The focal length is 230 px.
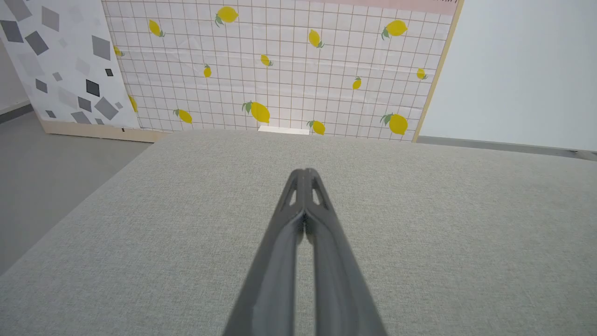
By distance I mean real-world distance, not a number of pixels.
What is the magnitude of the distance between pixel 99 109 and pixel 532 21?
193.8cm

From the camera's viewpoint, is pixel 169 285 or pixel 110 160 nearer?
pixel 169 285

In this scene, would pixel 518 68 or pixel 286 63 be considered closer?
pixel 286 63

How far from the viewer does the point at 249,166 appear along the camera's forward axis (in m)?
0.38

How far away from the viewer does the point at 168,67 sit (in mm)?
923

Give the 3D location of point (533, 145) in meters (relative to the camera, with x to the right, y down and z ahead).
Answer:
(1.265, -0.071, 1.168)

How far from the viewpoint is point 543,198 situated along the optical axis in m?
0.33

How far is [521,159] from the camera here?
1.441 feet

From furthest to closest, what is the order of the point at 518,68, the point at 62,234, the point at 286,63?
the point at 518,68 → the point at 286,63 → the point at 62,234

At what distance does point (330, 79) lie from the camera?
907mm

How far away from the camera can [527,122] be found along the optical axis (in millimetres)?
1106

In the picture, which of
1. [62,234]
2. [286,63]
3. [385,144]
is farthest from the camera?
[286,63]

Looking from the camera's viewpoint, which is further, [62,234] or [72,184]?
[72,184]

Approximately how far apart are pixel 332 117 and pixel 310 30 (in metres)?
0.35

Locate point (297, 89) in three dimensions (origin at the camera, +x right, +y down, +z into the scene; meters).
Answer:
(0.001, -0.284, 0.937)

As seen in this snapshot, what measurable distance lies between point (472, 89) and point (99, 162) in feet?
5.76

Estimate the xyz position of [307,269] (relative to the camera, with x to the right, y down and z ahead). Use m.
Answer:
(0.010, 0.108, 0.224)

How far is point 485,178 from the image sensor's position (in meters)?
0.37

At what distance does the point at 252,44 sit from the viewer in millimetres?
858

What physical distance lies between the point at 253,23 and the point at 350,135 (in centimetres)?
58.0

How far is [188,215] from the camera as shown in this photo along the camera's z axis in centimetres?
28.7

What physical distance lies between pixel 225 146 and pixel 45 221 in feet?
2.78

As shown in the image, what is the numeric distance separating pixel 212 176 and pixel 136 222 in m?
0.12
